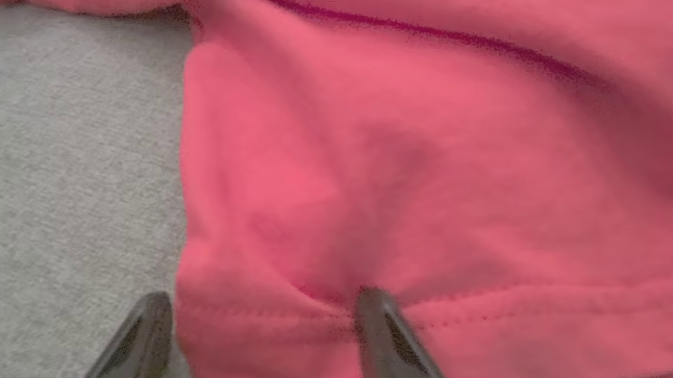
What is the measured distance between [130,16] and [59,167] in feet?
0.248

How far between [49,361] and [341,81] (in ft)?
0.278

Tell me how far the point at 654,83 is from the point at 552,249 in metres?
0.037

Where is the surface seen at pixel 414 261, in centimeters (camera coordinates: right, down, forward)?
(1.5, 1.4, 10.3)

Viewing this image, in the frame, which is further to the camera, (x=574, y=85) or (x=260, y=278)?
(x=574, y=85)

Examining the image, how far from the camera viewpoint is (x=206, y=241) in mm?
97

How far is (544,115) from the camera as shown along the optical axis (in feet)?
0.373

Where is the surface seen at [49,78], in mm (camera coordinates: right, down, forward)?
(-91, -36, 157)

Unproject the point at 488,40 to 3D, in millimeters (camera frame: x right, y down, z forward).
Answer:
(32, -32, 124)

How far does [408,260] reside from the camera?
0.103m

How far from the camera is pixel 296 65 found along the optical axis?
12.2 cm

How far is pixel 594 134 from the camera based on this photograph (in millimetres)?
115

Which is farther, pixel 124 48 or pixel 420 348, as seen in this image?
pixel 124 48

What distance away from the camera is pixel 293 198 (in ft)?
0.348

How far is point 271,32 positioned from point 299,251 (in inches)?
2.25

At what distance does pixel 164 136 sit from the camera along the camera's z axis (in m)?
0.138

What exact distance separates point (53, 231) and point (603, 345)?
0.119m

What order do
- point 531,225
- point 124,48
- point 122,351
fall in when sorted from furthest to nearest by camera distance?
1. point 124,48
2. point 531,225
3. point 122,351

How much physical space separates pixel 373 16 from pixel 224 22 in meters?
0.039

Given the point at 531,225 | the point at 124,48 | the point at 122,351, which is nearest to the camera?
the point at 122,351

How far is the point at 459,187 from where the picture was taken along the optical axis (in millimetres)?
105

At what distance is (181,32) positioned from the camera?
0.175 metres

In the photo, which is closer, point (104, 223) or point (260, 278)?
point (260, 278)
